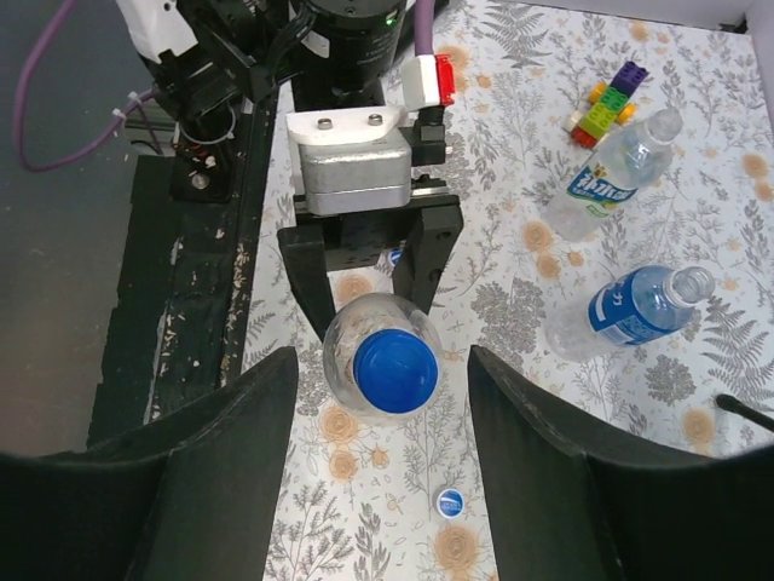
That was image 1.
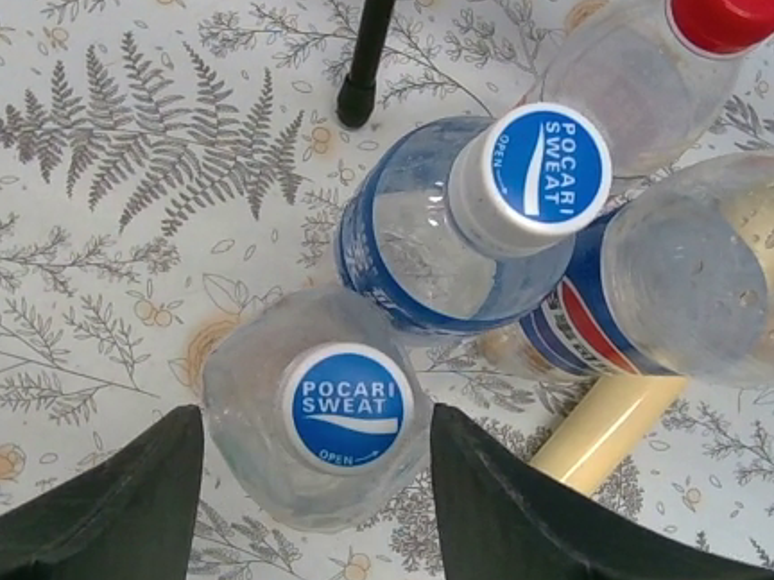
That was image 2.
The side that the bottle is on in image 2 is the right.
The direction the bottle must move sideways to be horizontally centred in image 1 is left.
